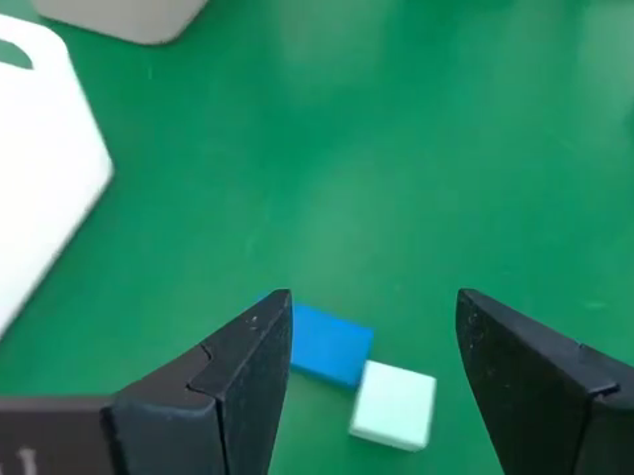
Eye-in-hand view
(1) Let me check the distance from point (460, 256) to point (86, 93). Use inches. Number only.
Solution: 10.8
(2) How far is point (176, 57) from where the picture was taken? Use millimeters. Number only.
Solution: 325
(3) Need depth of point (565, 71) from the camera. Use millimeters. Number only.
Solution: 327
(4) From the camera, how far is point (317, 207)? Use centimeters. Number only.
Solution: 26.0
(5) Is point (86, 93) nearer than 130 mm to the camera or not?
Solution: No.
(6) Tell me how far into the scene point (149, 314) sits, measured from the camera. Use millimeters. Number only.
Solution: 226
